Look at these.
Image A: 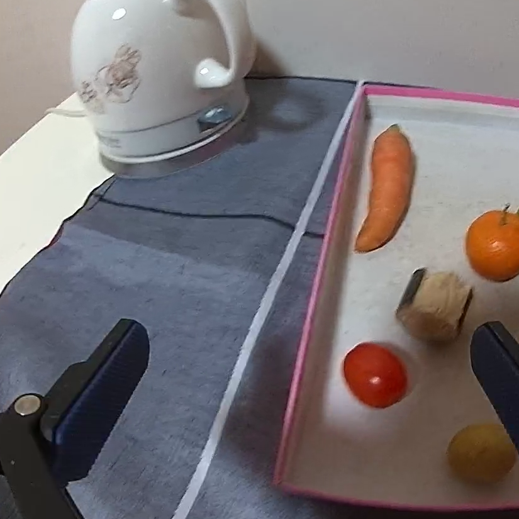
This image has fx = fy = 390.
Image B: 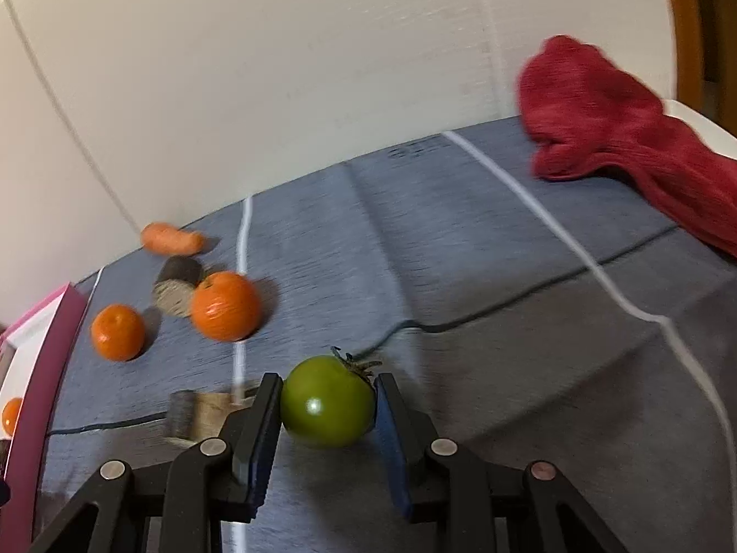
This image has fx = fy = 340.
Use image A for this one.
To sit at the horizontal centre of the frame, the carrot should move left.
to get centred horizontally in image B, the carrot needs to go right.
